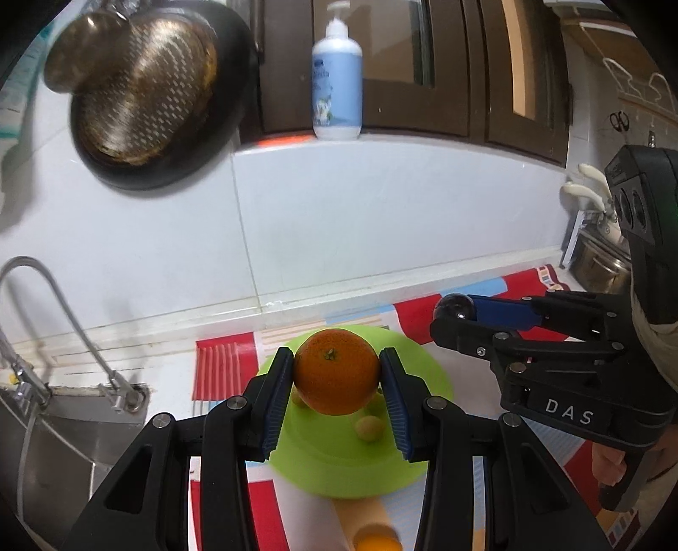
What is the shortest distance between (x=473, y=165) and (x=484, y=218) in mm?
96

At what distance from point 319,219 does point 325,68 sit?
181 mm

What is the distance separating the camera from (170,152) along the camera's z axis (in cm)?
18.1

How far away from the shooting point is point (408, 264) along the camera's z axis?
0.372 metres

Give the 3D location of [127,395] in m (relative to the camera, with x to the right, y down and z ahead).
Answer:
(-0.275, 0.142, 0.239)

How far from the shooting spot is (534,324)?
11.9 cm

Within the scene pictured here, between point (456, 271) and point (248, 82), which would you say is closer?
point (248, 82)

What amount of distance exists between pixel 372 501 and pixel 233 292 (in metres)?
0.287

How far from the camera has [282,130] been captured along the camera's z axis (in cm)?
28.5

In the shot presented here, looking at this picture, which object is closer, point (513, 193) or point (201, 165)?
point (201, 165)

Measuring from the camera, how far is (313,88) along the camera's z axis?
232mm

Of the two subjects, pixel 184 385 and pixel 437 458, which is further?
pixel 184 385

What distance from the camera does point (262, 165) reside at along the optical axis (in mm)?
246

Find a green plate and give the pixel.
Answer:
[420, 373]

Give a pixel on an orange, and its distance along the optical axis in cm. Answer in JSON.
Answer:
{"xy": [337, 372], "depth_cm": 10.1}

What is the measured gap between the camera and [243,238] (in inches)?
11.25

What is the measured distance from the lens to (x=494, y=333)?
104 millimetres

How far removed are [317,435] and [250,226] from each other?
0.235 m

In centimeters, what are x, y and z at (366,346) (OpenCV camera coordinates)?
(1.3, 2.6, 11.3)
